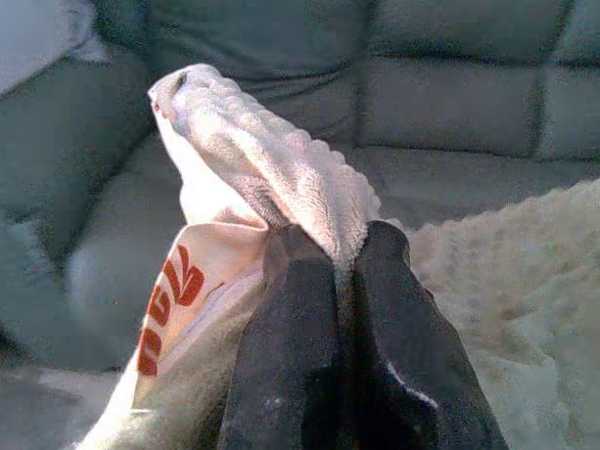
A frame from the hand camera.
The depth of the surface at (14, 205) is 548 mm.
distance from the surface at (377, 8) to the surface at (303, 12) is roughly 210 mm
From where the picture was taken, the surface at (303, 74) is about 987 mm away.
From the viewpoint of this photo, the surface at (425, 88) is 1060 mm away.
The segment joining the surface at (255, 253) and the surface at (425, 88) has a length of 1076 mm.
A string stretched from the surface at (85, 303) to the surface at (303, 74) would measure 706 mm.
